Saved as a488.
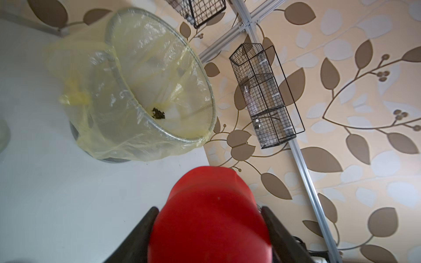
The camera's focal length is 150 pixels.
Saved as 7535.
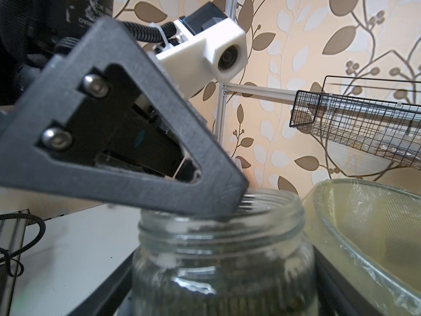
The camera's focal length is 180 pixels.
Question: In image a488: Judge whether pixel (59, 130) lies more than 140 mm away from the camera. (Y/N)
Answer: Y

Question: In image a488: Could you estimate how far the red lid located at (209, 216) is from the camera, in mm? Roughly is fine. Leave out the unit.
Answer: 72

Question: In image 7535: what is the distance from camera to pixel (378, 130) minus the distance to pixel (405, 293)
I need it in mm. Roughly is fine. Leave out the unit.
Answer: 289

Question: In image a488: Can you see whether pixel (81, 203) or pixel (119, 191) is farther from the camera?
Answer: pixel (119, 191)

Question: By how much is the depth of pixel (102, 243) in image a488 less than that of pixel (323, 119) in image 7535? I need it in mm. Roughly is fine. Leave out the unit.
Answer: 190

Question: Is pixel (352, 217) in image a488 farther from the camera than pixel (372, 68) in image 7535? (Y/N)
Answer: Y

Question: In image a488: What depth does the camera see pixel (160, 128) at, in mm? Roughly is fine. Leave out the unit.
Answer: 226

